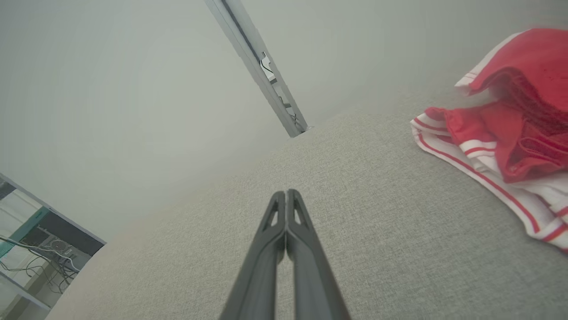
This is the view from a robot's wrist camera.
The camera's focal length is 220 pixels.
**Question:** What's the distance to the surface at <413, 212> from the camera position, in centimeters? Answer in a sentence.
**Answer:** I'd say 17.8 centimeters.

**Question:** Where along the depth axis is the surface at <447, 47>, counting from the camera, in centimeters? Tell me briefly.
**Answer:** 58.6 centimeters.

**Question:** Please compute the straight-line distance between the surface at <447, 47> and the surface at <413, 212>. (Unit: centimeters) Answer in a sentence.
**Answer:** I'd say 66.2 centimeters.

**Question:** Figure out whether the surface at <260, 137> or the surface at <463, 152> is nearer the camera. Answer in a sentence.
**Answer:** That's the surface at <463, 152>.

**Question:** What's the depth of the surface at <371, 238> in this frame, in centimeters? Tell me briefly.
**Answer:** Estimated at 18.0 centimeters.

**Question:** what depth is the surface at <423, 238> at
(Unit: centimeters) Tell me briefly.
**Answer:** Around 16.0 centimeters.

